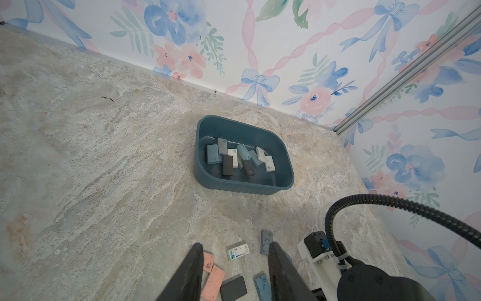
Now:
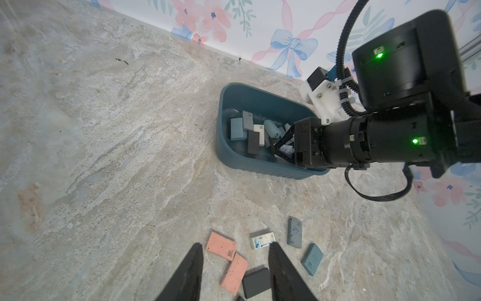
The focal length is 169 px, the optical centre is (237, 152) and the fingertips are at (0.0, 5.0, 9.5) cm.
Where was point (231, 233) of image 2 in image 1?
[210, 247]
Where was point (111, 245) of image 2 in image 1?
[97, 267]
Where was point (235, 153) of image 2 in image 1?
[211, 176]
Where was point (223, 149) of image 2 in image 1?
[201, 172]
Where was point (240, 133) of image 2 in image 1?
[215, 158]
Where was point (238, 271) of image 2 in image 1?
[216, 281]
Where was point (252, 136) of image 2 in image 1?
[227, 160]
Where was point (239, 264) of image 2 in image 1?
[217, 275]
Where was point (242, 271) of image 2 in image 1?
[219, 281]
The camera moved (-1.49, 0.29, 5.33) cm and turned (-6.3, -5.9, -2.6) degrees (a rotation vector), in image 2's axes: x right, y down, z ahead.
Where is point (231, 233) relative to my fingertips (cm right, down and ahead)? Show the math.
Same point in image 1: (210, 247)
Lens distortion: small, but non-square pixels can throw off triangulation
Estimated depth ≈ 27.6 cm
Right of the camera ≈ -0.9 cm
Down from the camera ≈ 12.3 cm
From the fingertips = (right, down, depth) - fingertips = (-0.9, 12.3, 27.6) - (0.0, 5.0, 9.5) = (-0.9, 7.3, 18.1) cm
Between the fingers? no
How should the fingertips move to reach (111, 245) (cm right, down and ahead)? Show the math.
Same point in image 1: (97, 267)
Lens distortion: small
Without the rotation = (97, 267) rotated by (6.3, 5.9, 2.6) degrees = (127, 230)
Shift in x = 127 - 111 = 16 px
Pixels from centre = 127 - 237 = -110 px
Depth = (focal length * move right - pixels from centre * move ahead) / shift = (169 * (-1.49) - (-110) * 5.33) / 16 = (-251.81 - (-586.3)) / 16 = 334.49 / 16 = 20.9 cm
Right of the camera ≈ -15.6 cm
Down from the camera ≈ 10.7 cm
From the fingertips = (right, down, depth) - fingertips = (-15.6, 10.7, 20.9) - (0.0, 5.0, 9.5) = (-15.6, 5.7, 11.4) cm
Between the fingers? no
